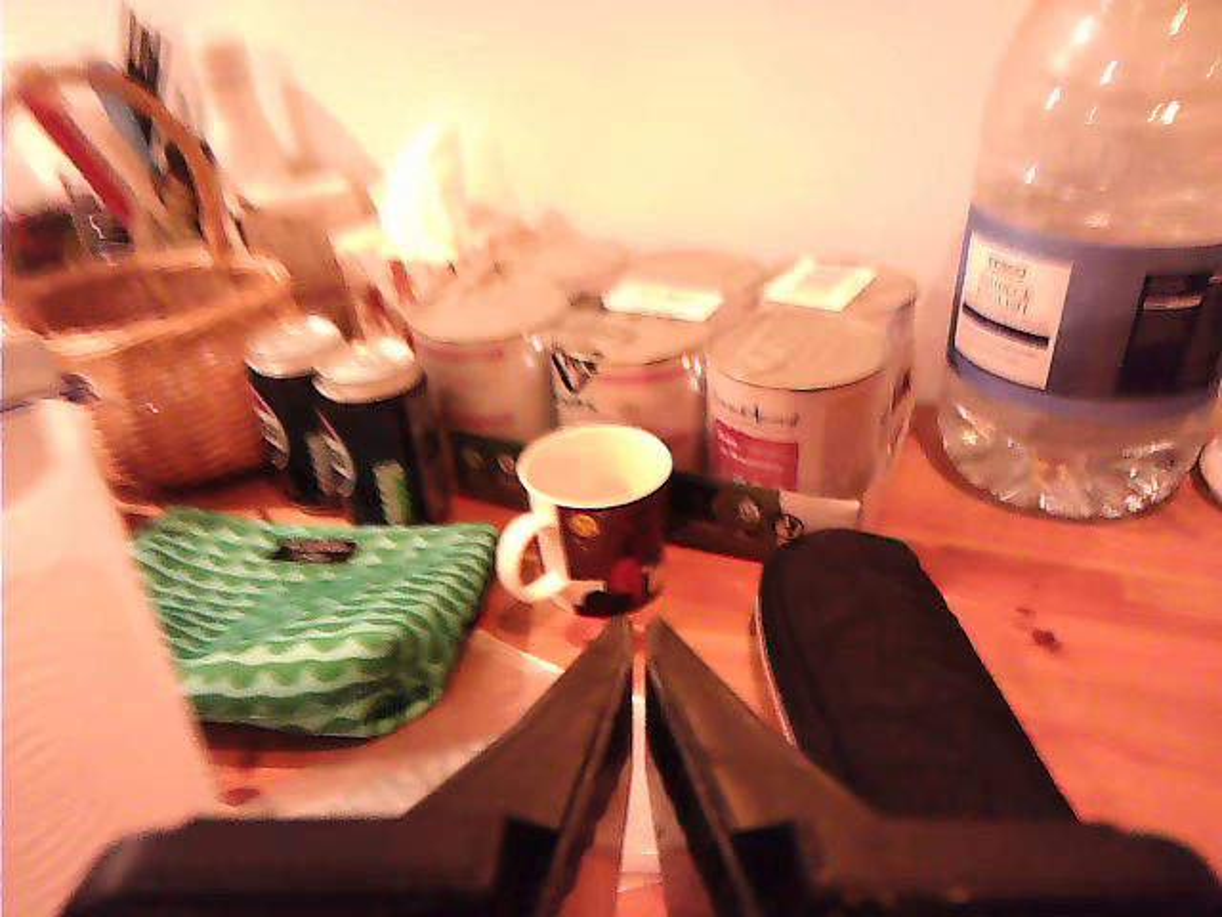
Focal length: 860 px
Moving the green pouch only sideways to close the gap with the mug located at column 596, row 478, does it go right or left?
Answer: right
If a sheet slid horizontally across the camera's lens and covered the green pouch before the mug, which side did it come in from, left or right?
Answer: left
